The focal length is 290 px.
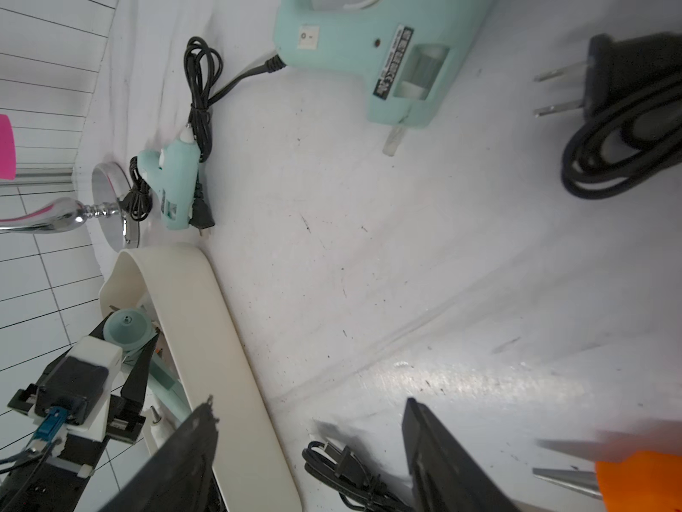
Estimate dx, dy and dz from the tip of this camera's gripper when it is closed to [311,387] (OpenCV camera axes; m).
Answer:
(-0.019, 0.063, 0.169)

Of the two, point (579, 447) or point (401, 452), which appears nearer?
point (579, 447)

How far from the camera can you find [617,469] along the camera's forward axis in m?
0.139

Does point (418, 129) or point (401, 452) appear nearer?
point (418, 129)

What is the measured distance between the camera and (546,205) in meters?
0.139

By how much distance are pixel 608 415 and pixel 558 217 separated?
8.7 cm

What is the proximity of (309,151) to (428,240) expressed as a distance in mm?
103

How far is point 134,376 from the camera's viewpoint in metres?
0.263

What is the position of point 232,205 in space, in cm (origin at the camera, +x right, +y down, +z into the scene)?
(-11.0, -4.7, 27.7)

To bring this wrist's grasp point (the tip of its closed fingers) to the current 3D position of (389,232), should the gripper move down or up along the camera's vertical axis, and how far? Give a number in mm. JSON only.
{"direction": "up", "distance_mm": 65}

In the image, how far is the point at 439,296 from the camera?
176 mm

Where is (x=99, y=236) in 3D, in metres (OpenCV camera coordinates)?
(-0.567, -0.043, 0.613)

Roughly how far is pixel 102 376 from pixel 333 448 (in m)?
0.195

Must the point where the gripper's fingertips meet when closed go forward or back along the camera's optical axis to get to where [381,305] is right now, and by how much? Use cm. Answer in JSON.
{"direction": "forward", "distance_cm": 10.6}

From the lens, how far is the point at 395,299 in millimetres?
194

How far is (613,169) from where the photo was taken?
4.47 inches

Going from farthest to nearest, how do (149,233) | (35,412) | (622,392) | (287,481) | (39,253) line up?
(39,253) > (149,233) > (287,481) > (35,412) > (622,392)

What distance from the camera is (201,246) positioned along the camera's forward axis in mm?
330

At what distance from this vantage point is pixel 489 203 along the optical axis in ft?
0.495

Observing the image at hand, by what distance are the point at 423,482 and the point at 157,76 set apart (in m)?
0.415

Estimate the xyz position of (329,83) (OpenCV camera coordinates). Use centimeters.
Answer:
(-0.9, -10.5, 18.7)

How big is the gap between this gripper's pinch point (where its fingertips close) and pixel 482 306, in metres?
0.112

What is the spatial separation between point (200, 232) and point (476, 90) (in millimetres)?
298

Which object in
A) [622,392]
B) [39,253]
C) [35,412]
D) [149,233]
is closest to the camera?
[622,392]

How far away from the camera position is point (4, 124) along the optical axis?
1.099 feet

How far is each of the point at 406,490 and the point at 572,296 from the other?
0.584 feet

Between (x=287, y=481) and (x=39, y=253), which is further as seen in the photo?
(x=39, y=253)
